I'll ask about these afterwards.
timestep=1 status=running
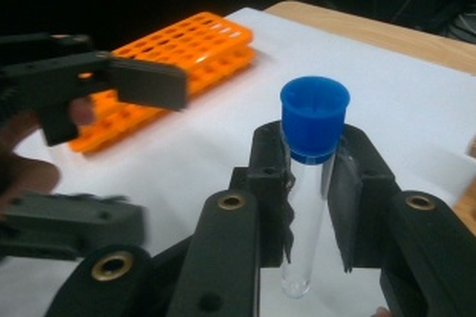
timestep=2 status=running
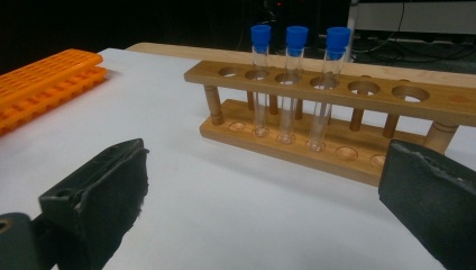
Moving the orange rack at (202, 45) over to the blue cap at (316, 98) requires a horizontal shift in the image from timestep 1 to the right.
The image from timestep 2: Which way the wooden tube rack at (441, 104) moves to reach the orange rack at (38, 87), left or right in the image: left.
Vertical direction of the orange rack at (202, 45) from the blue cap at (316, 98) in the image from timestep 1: up
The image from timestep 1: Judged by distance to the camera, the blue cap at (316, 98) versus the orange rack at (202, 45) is closer.
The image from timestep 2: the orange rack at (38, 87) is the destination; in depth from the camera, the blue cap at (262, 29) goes farther
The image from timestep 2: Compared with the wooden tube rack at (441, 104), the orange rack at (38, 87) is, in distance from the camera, farther.
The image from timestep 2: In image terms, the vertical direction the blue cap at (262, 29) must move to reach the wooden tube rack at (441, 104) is down.
